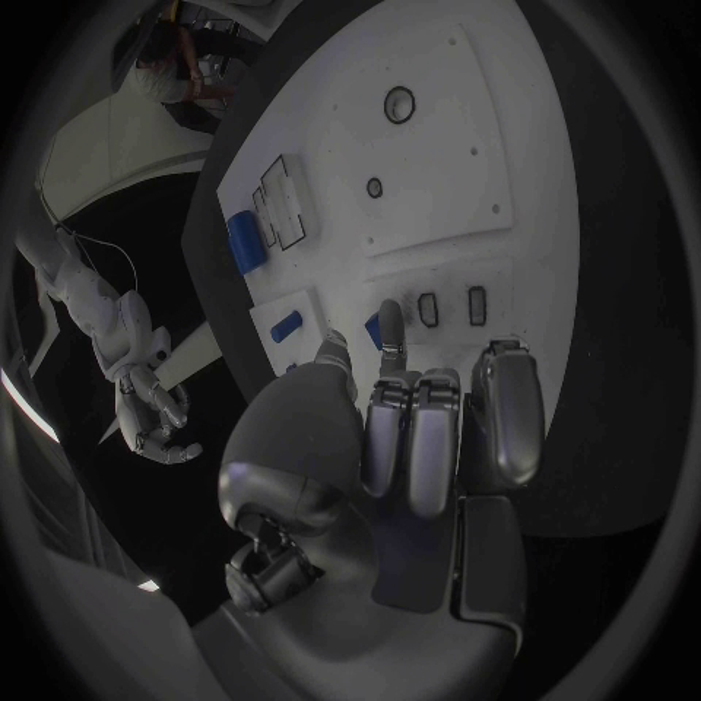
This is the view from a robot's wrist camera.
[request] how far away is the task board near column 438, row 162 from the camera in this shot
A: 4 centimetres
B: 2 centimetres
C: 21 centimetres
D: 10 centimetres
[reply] D
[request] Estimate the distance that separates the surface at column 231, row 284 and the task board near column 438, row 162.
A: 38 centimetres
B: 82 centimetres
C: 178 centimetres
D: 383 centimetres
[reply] A
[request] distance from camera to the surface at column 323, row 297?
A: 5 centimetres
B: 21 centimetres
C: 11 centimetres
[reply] B
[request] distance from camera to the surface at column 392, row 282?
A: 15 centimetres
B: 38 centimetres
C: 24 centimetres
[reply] A
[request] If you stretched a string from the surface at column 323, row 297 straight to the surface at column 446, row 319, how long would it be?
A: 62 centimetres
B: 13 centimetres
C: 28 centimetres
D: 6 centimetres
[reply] B
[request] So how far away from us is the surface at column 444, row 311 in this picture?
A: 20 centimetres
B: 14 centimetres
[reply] B
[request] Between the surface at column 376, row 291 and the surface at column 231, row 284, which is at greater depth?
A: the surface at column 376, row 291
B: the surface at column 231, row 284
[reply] B
